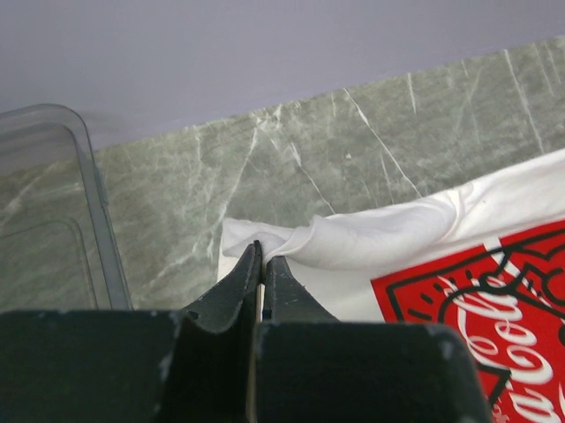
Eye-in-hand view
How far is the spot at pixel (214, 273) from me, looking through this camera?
Close to 0.348 m.
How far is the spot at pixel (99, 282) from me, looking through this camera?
Close to 0.340 m.
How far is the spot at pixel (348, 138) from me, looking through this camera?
Close to 0.410 m.
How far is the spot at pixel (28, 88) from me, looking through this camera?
Close to 0.311 m.
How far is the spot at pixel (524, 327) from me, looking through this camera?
Close to 0.338 m.
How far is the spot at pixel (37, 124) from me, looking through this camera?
Close to 0.303 m.
